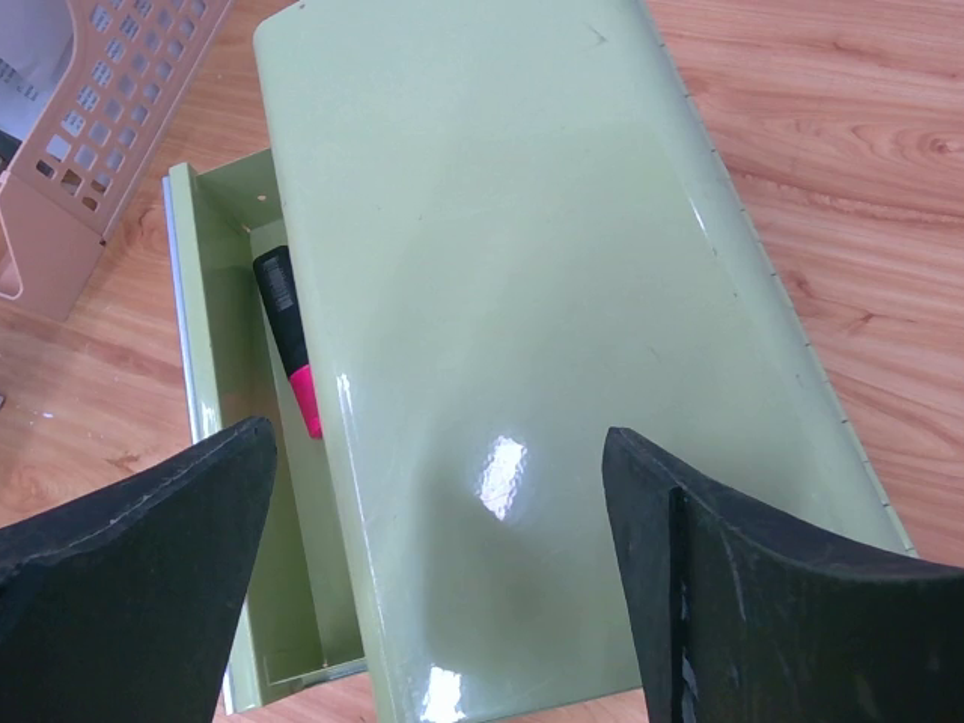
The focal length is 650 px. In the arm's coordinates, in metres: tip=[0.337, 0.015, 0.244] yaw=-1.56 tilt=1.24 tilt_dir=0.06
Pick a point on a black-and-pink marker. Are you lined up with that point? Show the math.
Black-and-pink marker: pixel (274, 279)
Where the gripper would land, going straight down: (465, 471)
Gap right in the image ≈ -0.113 m
Gap up in the image ≈ 0.118 m
Image right, in the arm's axes = (cos(yaw), sin(yaw)) = (cos(-1.56), sin(-1.56)) = (0.011, -1.000)
Image up, in the arm's axes = (-sin(yaw), cos(yaw)) = (1.000, 0.011)
Move = gap right × image right + gap up × image up = -0.113 × (0.011, -1.000) + 0.118 × (1.000, 0.011) = (0.117, 0.114) m
Target = tip + move = (0.337, 0.015) + (0.117, 0.114) = (0.454, 0.129) m
Distance to move = √(0.117² + 0.114²) = 0.163 m
Lined up (within 0.02 m)? 0.163 ≥ 0.02, so no
